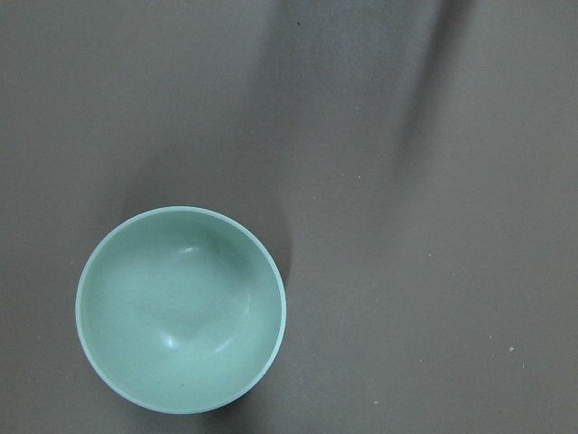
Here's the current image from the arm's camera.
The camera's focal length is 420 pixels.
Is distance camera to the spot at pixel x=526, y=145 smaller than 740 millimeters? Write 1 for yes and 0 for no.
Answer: 1
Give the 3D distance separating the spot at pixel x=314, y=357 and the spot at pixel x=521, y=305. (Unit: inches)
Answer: Roughly 6.6 inches.
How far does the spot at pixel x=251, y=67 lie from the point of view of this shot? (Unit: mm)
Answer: About 316 millimeters from the camera.
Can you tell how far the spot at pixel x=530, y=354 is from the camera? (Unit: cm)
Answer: Roughly 33.0 centimeters from the viewpoint.
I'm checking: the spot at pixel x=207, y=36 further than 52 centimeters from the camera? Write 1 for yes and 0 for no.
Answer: 0
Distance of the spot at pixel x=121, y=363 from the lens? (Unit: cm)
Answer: About 28.3 centimeters from the camera.
